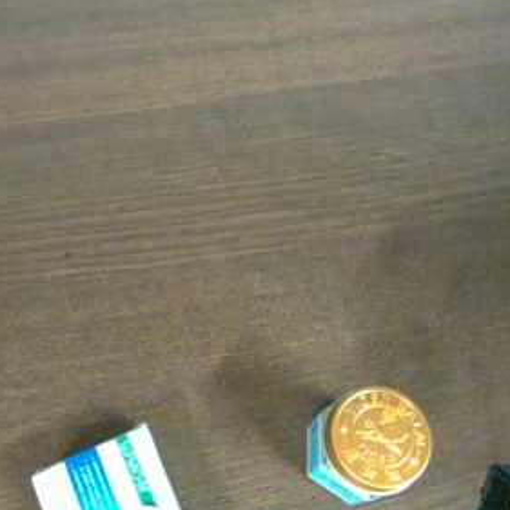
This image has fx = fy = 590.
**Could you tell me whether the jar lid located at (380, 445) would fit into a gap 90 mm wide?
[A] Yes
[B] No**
[A] Yes

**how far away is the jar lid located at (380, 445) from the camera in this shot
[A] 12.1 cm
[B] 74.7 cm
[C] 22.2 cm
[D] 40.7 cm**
[C] 22.2 cm

